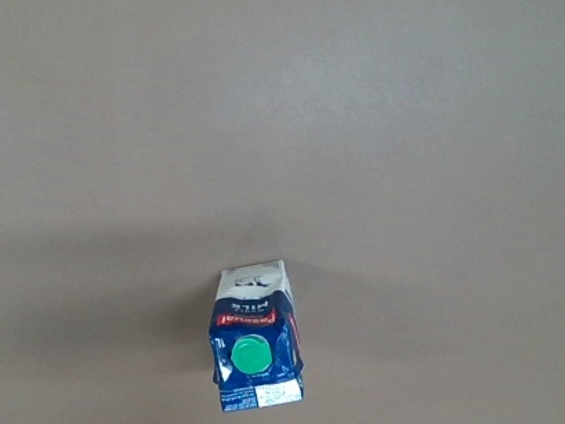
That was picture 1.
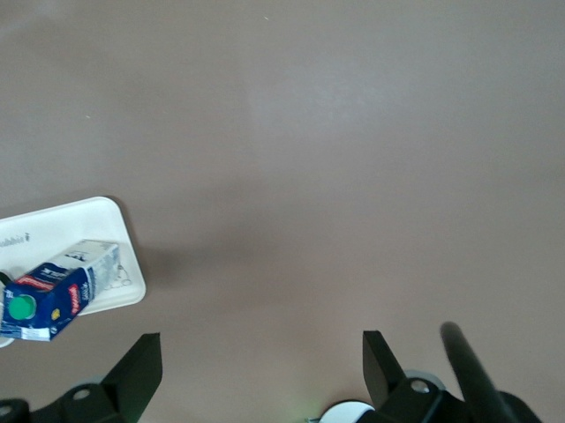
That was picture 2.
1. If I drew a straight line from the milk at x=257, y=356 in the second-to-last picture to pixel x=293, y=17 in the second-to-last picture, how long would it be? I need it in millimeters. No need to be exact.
~372 millimetres
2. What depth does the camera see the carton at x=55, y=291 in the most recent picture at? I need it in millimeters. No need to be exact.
~479 millimetres
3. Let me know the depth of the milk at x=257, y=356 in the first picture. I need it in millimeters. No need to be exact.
~435 millimetres
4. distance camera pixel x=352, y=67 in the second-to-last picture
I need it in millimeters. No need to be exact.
~612 millimetres
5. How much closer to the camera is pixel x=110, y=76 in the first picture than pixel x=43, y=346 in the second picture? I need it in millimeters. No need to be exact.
105 millimetres
